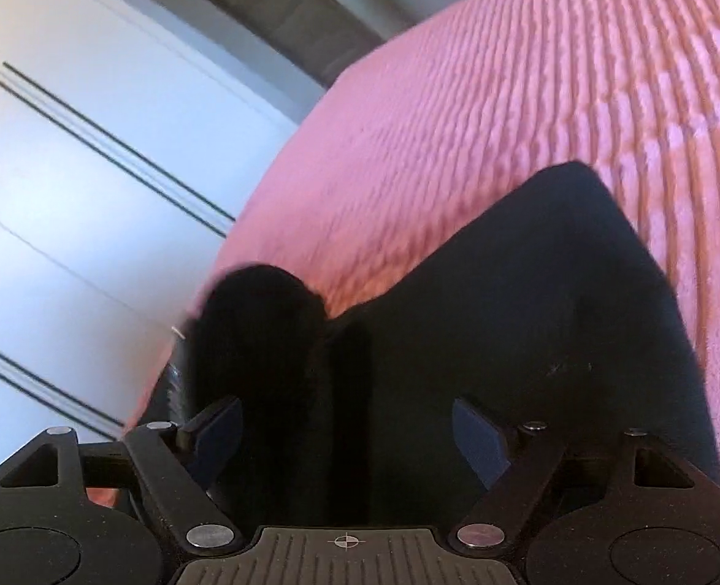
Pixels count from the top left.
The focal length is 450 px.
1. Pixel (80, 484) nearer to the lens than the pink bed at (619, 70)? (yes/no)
yes
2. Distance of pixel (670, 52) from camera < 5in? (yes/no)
no
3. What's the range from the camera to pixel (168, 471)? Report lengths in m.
About 0.073m.
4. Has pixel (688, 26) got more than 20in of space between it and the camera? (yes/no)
no
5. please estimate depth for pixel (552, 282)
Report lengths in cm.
19.1cm.
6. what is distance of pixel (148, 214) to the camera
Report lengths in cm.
The camera is 147.9cm from pixel (148, 214).
